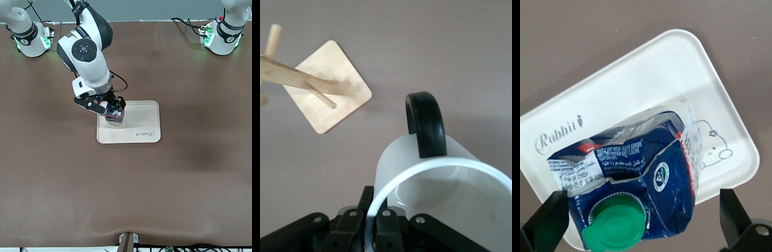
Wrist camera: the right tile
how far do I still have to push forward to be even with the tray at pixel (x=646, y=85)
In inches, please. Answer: 6.9 inches
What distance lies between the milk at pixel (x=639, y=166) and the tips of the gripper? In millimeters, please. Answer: 30 millimeters
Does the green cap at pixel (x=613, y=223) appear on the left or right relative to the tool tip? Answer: left
